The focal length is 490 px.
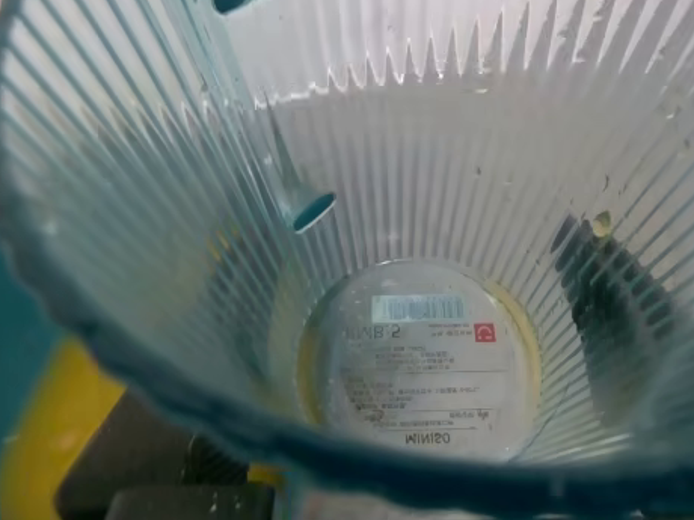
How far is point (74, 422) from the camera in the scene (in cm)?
29.1

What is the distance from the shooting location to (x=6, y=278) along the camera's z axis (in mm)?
279

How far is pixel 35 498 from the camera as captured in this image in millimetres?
276

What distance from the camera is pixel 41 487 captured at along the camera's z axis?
0.911ft

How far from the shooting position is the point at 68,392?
299 mm

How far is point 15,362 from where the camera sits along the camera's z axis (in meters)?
0.291

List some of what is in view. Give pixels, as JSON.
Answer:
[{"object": "cup", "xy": [418, 291]}]

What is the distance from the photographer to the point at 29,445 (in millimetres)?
288

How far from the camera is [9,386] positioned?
0.945 feet
